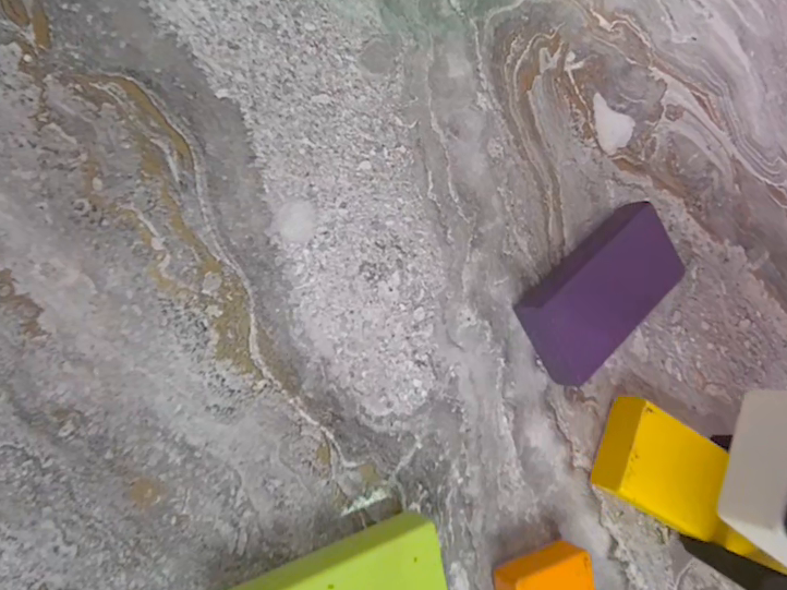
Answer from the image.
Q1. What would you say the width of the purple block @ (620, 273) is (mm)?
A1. Close to 33 mm.

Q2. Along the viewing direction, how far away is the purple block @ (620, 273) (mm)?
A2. That's 244 mm.

